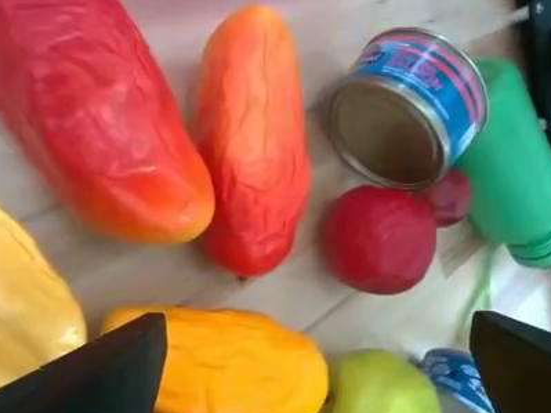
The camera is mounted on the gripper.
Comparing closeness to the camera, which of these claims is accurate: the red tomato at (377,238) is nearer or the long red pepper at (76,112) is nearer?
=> The long red pepper is nearer.
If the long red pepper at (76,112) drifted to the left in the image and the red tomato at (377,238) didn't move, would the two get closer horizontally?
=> No.
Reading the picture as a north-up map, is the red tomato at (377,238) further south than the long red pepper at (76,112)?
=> Yes.
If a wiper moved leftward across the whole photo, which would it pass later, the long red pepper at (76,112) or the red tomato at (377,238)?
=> The long red pepper.
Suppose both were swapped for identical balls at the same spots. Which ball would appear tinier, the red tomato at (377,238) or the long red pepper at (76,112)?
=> The red tomato.
